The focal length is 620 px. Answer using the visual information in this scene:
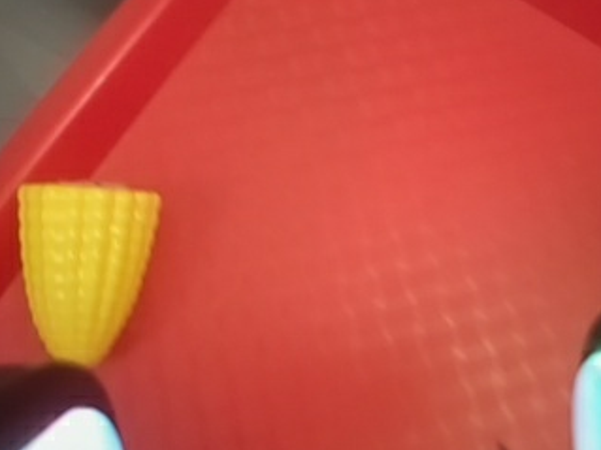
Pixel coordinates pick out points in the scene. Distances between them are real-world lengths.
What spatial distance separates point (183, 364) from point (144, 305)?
1.8 cm

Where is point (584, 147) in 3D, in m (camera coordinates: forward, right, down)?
(0.169, 0.080, -0.021)

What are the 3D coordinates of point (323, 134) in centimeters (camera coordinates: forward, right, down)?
(17.0, 0.6, -2.5)

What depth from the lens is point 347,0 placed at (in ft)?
0.587

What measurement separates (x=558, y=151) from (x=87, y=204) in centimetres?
12.3

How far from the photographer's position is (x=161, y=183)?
0.167m

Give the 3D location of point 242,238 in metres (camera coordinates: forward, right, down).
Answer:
(0.164, -0.015, 0.003)

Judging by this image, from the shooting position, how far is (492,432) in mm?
153

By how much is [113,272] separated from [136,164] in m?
0.037

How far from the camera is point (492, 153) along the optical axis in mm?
168

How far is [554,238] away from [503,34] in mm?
62

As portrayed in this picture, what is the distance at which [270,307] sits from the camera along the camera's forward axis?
160 millimetres

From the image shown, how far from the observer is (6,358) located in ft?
0.517

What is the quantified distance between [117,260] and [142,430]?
0.141ft

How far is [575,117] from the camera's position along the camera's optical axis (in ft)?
0.560

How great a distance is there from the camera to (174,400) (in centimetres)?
15.5

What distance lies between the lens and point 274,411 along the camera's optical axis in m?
0.154

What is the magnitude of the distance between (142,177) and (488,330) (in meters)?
0.099
